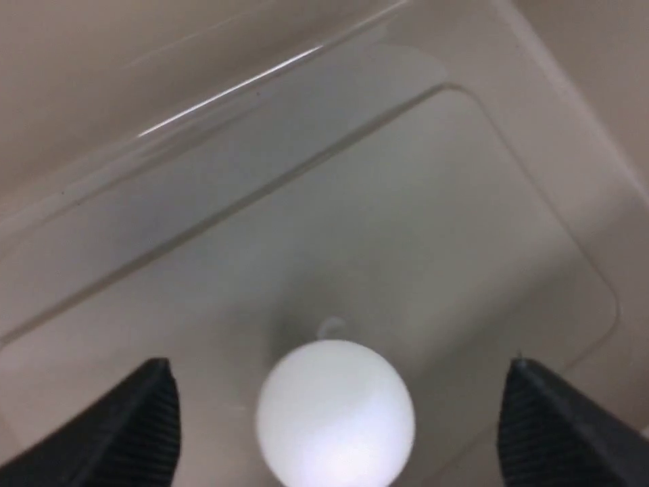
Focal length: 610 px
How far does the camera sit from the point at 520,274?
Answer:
20.3 cm
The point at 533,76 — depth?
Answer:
22.7 cm
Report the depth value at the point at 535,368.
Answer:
10.8 cm
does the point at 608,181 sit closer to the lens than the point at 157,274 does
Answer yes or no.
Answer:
No
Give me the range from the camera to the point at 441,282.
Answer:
19.6 cm
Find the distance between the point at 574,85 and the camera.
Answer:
22.2 cm
